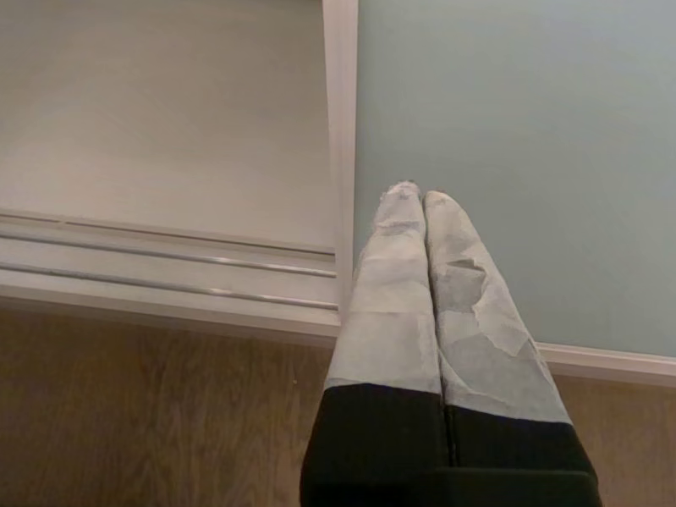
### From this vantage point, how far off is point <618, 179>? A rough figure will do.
I'd estimate 33 cm.

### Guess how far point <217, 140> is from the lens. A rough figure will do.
I'd say 76 cm.

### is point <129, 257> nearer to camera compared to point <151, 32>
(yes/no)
yes

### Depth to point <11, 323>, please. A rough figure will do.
The depth is 74 cm.

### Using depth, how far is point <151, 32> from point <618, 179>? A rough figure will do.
The distance is about 74 cm.

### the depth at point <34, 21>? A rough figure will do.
It's 84 cm away.

